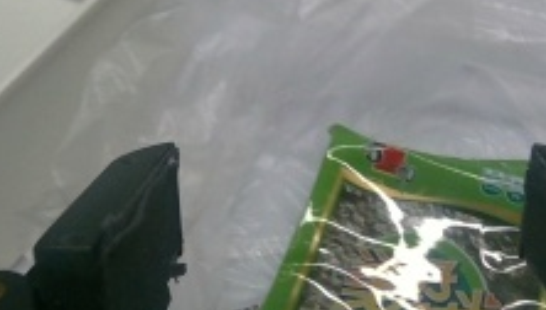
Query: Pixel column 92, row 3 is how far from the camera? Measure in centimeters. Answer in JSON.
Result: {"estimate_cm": 22.2}
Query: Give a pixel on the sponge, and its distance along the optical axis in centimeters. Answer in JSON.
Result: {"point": null, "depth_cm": null}
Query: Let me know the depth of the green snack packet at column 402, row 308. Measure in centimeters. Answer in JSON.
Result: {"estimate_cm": 18.7}
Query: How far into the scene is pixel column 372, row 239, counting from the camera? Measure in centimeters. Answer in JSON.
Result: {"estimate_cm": 19.9}
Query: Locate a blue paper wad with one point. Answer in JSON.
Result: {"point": null}
